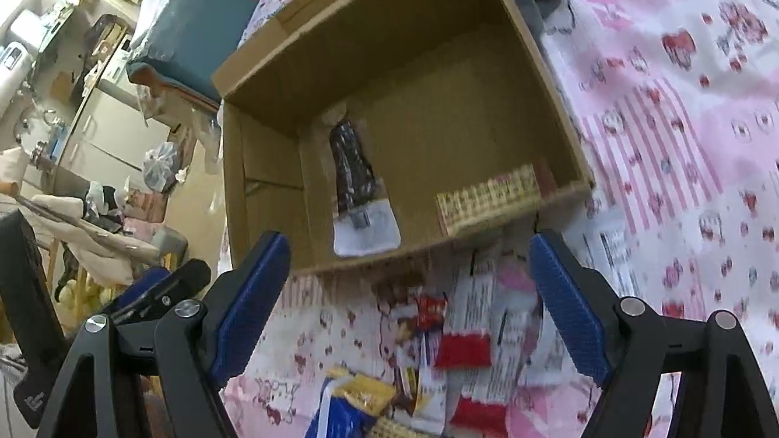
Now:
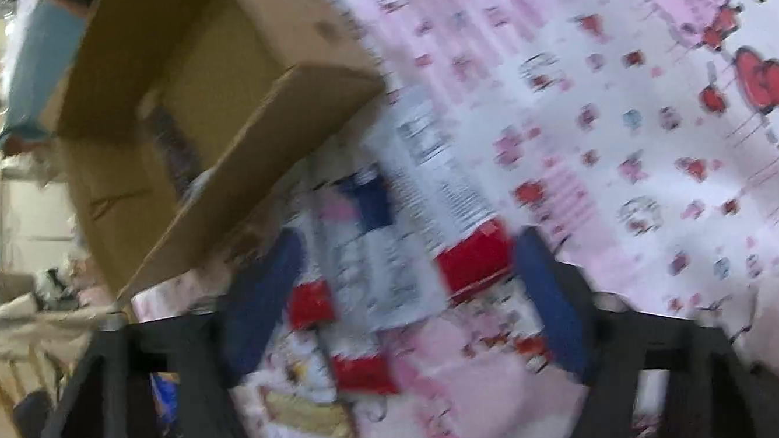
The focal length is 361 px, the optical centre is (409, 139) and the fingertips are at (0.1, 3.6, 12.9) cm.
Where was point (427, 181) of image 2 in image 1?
[612, 282]
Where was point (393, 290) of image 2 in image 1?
[551, 356]
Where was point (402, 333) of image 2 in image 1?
[530, 393]
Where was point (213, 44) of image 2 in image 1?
[434, 88]
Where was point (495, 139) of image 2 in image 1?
[666, 265]
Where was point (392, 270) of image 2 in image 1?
[555, 341]
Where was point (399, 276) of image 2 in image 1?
[558, 347]
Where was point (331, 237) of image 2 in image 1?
[503, 299]
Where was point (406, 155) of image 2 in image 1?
[605, 258]
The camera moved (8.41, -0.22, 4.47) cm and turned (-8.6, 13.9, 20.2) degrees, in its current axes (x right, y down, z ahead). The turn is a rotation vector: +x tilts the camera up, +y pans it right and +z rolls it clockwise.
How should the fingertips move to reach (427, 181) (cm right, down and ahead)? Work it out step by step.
Same point in image 1: (612, 282)
Lens distortion: too large to triangulate
Estimated depth ≈ 17.1 cm
Right of the camera = (x - centre x) × depth / focal length = (427 - 409) × 17.1 / 361 = 0.9 cm
Down from the camera = (y - centre y) × depth / focal length = (181 - 139) × 17.1 / 361 = 2.0 cm
From the fingertips = (right, down, depth) - fingertips = (0.9, 2.0, 17.1) - (0.1, 3.6, 12.9) = (0.8, -1.6, 4.2) cm
Is that point where the fingertips would close? no
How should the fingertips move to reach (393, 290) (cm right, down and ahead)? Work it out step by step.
Same point in image 1: (551, 356)
Lens distortion: too large to triangulate
Estimated depth ≈ 17.6 cm
Right of the camera ≈ -0.8 cm
Down from the camera ≈ 7.8 cm
From the fingertips = (right, down, depth) - fingertips = (-0.8, 7.8, 17.6) - (0.1, 3.6, 12.9) = (-0.9, 4.2, 4.7) cm
Is that point where the fingertips would close? no
